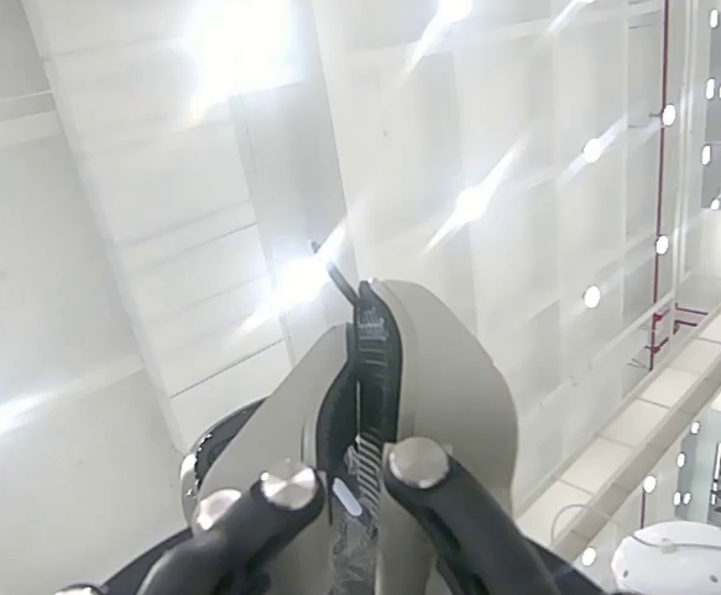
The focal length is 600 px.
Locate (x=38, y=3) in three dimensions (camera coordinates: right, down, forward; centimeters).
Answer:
(-214.8, -200.2, 389.1)

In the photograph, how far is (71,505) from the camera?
4764mm

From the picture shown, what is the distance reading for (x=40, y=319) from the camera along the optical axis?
4.476 m

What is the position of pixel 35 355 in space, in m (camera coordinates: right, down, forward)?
(-2.507, 0.455, 4.473)

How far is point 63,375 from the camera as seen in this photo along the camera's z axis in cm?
462.1

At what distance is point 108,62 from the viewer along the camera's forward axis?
423.6 centimetres

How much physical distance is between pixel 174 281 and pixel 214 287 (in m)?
0.359

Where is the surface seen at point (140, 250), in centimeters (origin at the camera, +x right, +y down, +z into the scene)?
(-167.1, -36.8, 457.1)

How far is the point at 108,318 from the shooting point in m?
4.791

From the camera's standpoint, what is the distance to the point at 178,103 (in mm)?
4591

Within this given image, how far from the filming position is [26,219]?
14.195 feet

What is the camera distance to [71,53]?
407.4 cm

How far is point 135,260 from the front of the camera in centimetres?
455.9
